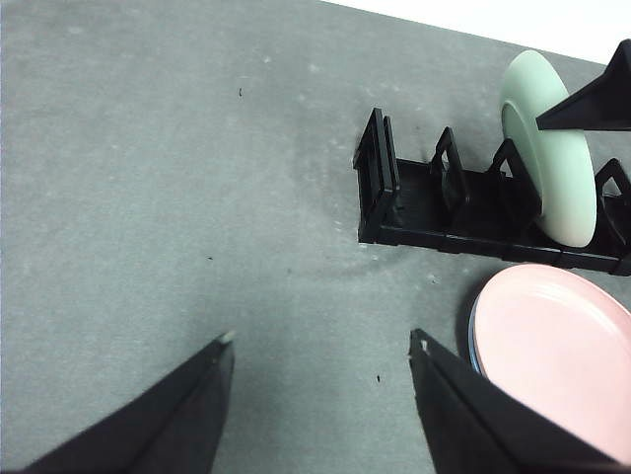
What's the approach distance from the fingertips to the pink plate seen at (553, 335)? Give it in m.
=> Roughly 0.267 m.
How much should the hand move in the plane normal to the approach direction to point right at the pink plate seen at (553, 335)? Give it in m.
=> 0.220 m to the right, 0.168 m down.
